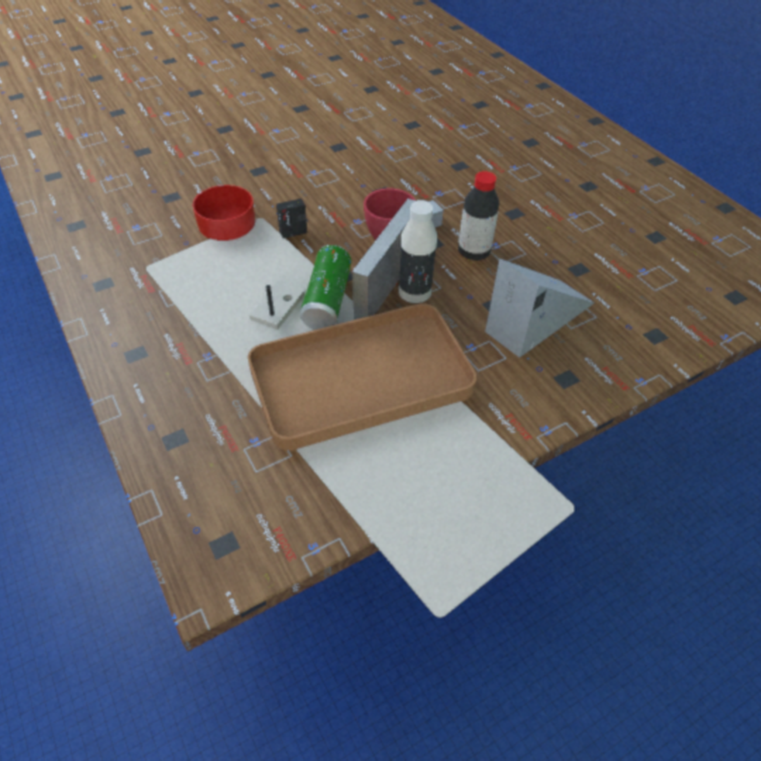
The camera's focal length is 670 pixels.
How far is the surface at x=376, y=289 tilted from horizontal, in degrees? 90 deg.
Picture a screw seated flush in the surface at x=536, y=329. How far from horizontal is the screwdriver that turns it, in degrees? 0 deg.
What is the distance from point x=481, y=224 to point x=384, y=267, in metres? 0.177m.
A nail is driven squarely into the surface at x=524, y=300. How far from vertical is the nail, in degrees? 90 deg.
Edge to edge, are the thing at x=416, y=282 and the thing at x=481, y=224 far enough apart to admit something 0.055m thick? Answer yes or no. Yes.
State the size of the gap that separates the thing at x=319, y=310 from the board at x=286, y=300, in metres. 0.011m.
